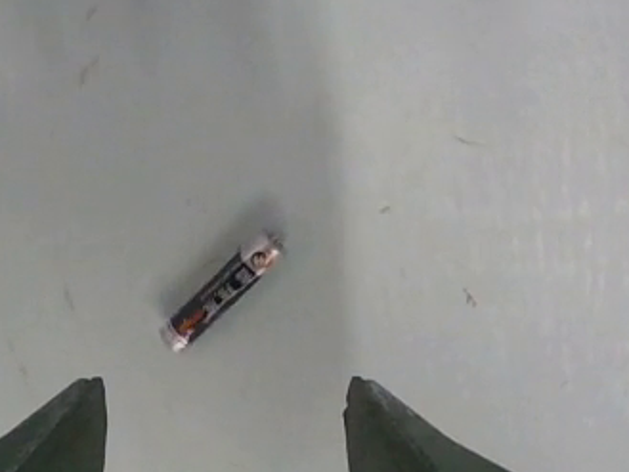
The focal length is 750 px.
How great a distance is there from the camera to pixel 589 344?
0.674 feet

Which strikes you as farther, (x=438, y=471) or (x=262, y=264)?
(x=262, y=264)

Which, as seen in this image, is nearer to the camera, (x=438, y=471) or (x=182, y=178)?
(x=438, y=471)

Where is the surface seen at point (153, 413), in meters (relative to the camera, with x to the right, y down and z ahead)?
(-0.048, 0.053, 0.218)

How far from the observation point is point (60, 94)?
0.656 ft

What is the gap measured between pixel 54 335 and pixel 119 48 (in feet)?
0.278

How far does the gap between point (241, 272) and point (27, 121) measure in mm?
72

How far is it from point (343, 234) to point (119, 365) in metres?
0.077

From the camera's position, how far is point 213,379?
21.5 cm

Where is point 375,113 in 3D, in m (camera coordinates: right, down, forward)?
(0.015, -0.031, 0.196)

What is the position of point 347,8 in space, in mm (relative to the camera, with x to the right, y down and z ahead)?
(7, -55, 191)

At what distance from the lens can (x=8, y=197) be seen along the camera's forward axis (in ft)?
0.678

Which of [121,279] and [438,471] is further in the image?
[121,279]

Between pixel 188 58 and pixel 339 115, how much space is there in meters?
0.042

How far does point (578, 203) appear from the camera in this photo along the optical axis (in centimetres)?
19.8

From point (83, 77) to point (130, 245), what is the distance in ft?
0.154

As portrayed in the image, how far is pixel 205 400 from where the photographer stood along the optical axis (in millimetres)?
216

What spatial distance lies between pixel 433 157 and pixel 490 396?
68 millimetres

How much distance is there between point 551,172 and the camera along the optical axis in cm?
19.7

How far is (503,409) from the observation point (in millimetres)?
211

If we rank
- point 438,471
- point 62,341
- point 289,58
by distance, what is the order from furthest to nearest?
point 62,341, point 289,58, point 438,471

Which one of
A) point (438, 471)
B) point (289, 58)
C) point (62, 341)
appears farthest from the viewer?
point (62, 341)

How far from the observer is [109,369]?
0.216 metres
